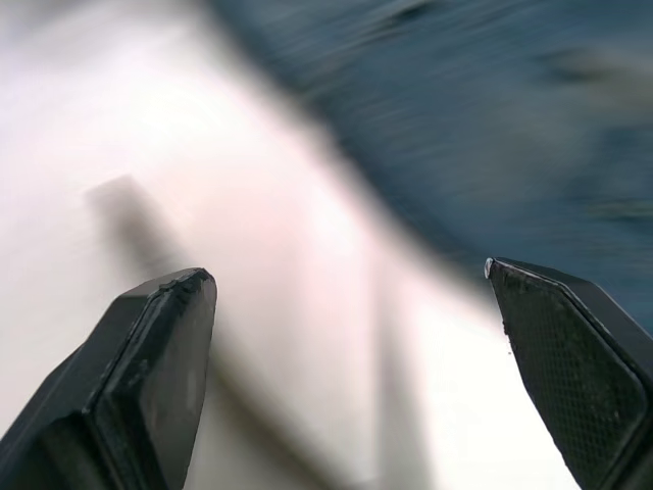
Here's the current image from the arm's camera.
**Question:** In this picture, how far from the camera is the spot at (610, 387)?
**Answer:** 5.9 centimetres.

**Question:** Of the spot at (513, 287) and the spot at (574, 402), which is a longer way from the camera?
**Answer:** The spot at (513, 287).

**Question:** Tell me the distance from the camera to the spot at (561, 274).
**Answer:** 7.8 centimetres.

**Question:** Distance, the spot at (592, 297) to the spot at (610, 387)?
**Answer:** 1.6 centimetres.

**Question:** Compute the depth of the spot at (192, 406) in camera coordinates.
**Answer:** 7.6 centimetres.

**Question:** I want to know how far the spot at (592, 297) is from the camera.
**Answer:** 6.9 centimetres.

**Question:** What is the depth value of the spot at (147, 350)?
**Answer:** 6.2 centimetres.

